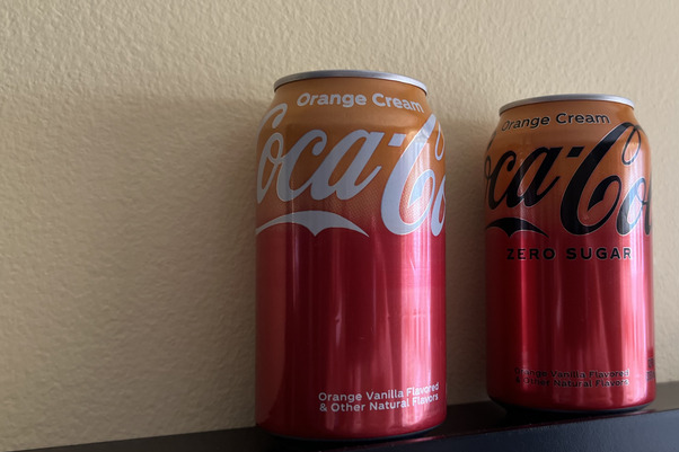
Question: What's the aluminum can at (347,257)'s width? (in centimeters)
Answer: 6.4 cm

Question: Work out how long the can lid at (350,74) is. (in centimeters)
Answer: 5.3 cm

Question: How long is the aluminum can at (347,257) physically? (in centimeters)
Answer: 12.5 cm

